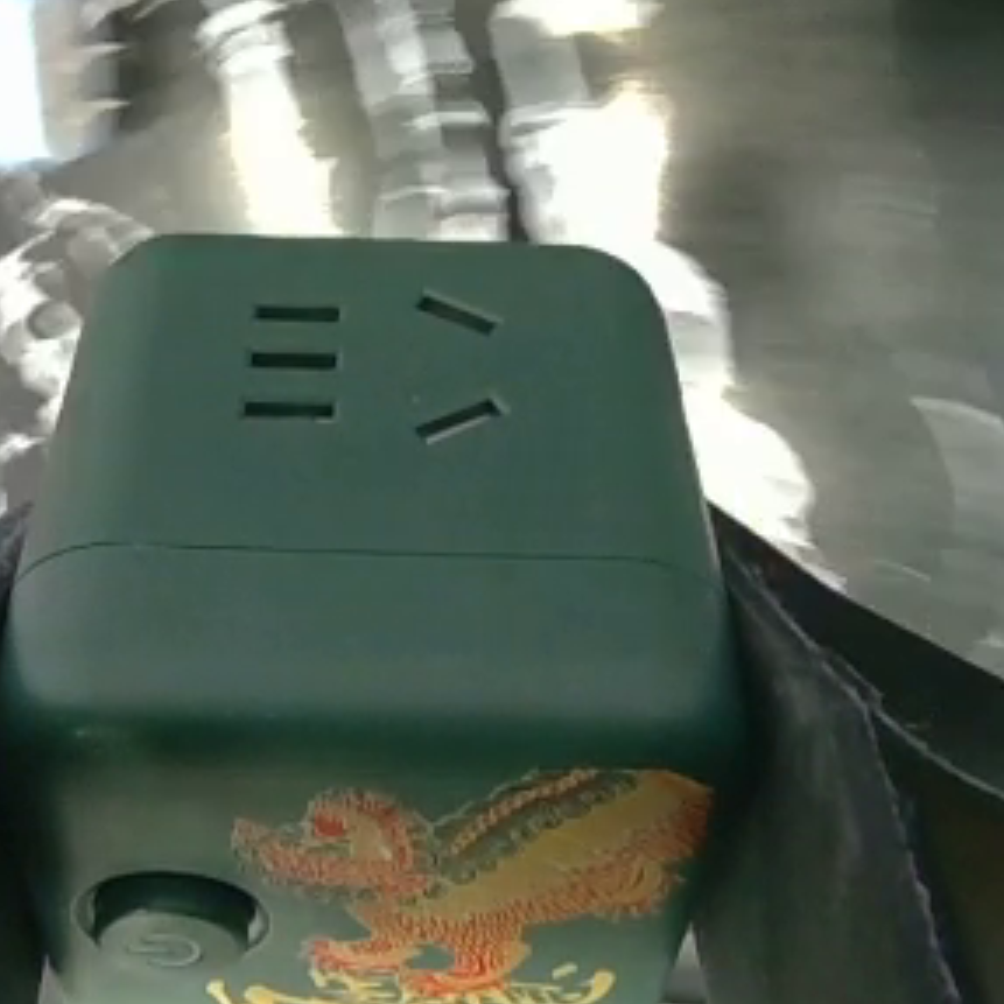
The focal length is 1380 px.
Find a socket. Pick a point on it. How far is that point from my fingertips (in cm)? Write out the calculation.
Where the fingertips would meet: pixel (368, 519), depth ~ 14.9 cm
Socket: pixel (365, 673), depth ~ 9.6 cm
Ahead = object depth - fingertip depth = 9.6 - 14.9 = -5.3 cm
Right of the fingertips ~ 0.0 cm
Down from the fingertips ~ 0.4 cm
Distance = sqrt(ahead**2 + right**2 + down**2) = sqrt((-5.3)**2 + 0.0**2 + 0.4**2) = 5.3 cm
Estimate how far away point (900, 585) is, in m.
0.276
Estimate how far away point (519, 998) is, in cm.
11.3
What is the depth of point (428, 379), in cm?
11.8
